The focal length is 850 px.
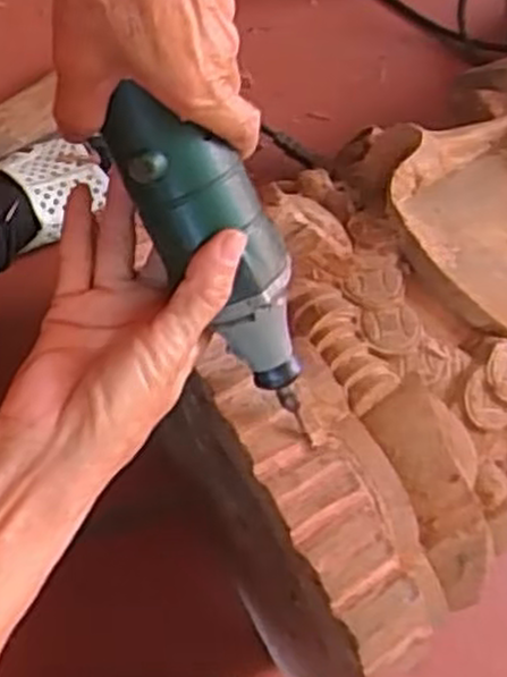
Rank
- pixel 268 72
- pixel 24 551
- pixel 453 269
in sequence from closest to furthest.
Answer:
pixel 24 551
pixel 453 269
pixel 268 72

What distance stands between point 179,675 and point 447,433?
0.275 metres

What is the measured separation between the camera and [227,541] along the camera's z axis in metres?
0.554

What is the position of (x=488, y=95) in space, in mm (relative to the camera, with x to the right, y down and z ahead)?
(168, -178, 626)

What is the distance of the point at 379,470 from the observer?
0.456 metres

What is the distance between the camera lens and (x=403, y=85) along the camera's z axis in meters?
0.765

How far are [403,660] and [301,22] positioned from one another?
559 mm

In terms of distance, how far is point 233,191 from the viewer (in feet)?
1.208

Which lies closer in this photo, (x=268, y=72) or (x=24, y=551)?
(x=24, y=551)

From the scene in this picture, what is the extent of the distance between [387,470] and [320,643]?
0.091m

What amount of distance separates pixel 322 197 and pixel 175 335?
0.208 m

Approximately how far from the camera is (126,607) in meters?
0.635

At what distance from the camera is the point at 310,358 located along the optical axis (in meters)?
0.472

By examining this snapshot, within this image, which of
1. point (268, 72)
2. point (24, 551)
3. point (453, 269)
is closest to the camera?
point (24, 551)

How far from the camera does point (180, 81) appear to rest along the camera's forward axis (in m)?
0.317

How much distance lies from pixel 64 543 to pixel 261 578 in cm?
19.6

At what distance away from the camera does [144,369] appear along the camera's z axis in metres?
0.355

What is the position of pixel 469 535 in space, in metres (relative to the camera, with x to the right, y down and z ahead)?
(0.106, 0.096, 0.482)

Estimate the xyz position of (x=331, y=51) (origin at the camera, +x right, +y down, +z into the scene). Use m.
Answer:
(0.073, -0.267, 0.774)

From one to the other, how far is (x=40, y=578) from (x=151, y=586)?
305 millimetres

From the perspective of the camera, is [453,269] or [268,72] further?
[268,72]

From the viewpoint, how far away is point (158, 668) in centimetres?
62.2
